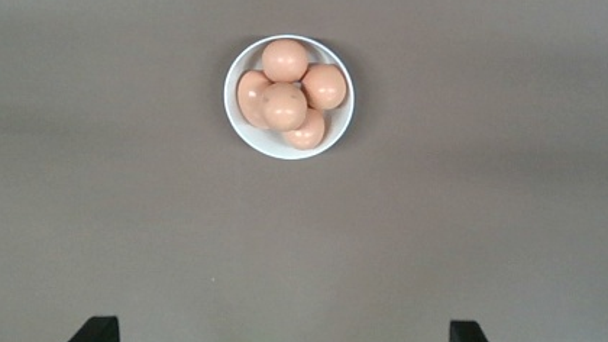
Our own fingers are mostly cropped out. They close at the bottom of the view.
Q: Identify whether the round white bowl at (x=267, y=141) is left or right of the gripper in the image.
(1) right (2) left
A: (2)
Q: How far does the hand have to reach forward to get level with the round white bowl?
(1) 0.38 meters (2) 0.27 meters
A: (1)
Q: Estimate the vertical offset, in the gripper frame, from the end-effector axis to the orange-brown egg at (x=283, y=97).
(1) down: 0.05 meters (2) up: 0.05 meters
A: (2)
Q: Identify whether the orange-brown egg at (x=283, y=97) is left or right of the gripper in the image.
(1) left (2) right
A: (1)
